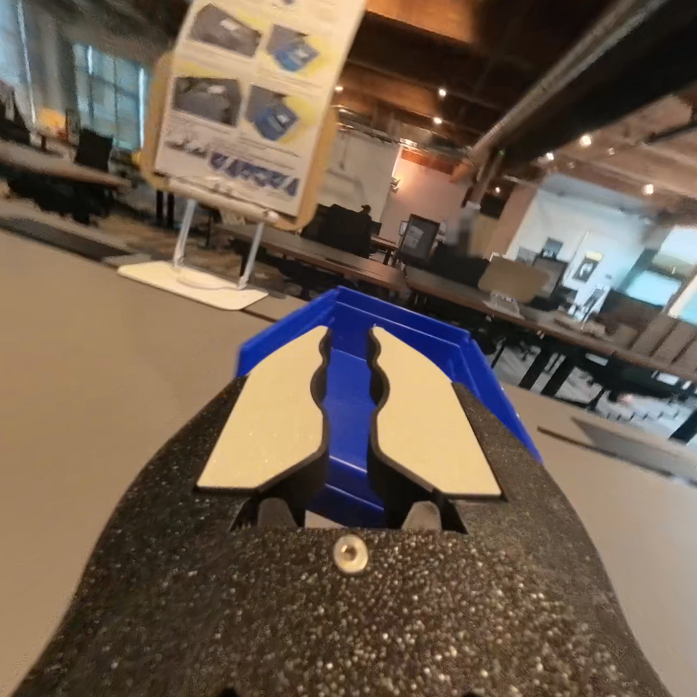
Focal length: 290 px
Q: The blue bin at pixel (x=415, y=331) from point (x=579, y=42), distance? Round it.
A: 362 centimetres
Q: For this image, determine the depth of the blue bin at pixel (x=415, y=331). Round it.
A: 44 centimetres
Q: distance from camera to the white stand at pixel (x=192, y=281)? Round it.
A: 55 centimetres
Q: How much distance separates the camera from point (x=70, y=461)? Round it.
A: 20 centimetres
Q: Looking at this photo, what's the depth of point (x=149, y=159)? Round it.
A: 54 centimetres
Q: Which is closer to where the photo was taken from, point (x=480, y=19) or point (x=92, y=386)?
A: point (x=92, y=386)
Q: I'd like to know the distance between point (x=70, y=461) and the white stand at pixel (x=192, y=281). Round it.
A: 41 centimetres
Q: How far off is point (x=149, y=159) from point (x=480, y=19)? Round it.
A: 464 centimetres
